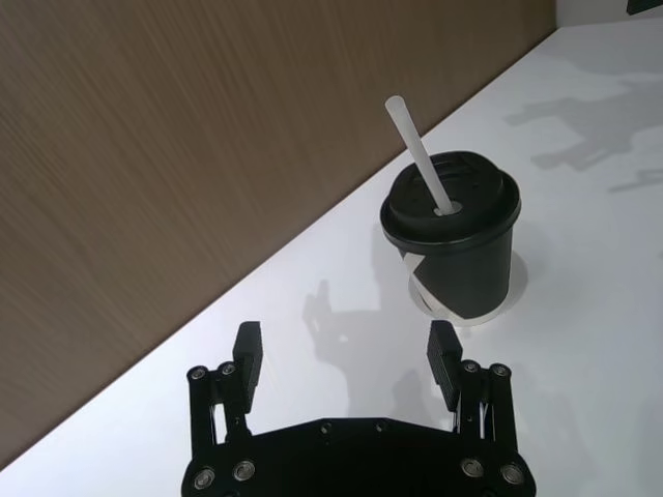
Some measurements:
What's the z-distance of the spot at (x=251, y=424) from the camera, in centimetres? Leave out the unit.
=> 30.4
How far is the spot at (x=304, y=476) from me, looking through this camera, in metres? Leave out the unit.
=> 0.112
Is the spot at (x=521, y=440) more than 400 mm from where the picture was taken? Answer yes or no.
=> no
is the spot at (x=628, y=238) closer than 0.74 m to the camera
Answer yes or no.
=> yes
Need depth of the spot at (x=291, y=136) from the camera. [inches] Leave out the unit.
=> 17.1
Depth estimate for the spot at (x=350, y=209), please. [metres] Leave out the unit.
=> 0.477
